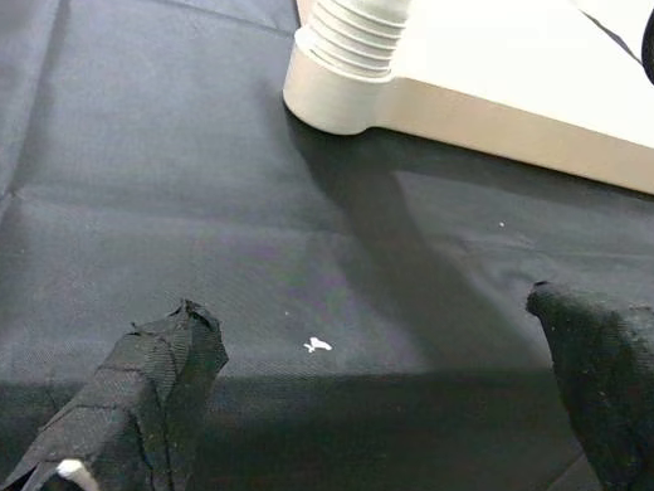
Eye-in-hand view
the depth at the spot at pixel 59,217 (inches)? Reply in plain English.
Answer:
Measured from the camera, the spot at pixel 59,217 is 7.1 in away.
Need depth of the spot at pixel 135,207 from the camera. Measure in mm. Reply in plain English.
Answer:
Seen from the camera, the spot at pixel 135,207 lies at a depth of 195 mm.
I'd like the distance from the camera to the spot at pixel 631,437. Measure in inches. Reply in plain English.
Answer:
From where the picture was taken, the spot at pixel 631,437 is about 2.8 in away.
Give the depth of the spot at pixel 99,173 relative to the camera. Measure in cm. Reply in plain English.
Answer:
The camera is separated from the spot at pixel 99,173 by 20.2 cm.
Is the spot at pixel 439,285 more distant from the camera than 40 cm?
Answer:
Nope.
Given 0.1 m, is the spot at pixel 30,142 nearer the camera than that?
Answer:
Nope.
